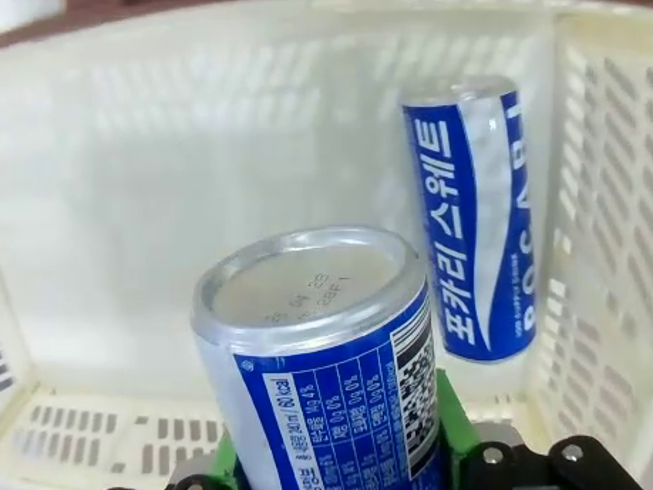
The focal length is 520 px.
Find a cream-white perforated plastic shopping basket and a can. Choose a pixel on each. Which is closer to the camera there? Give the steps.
Cream-white perforated plastic shopping basket: at (64, 177), depth ≈ 27.7 cm
Can: at (310, 319), depth ≈ 9.2 cm
Comparison: 9.2 < 27.7
Closer: can
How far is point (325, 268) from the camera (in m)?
0.111
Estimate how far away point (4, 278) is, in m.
0.312
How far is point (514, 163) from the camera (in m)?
0.207
